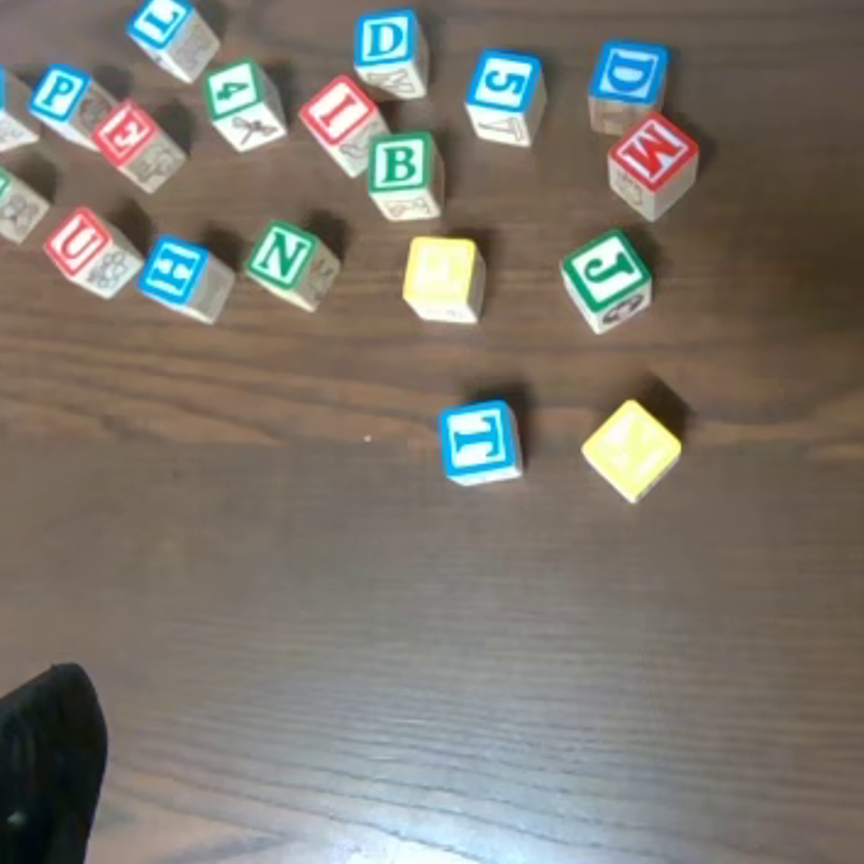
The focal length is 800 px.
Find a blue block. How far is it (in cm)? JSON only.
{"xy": [477, 428], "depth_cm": 34.1}
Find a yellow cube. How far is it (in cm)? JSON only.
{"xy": [628, 450], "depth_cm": 32.7}
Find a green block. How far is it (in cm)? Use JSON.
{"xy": [401, 152], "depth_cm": 37.5}
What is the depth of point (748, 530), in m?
0.340
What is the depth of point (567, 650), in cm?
34.5
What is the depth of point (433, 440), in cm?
37.6
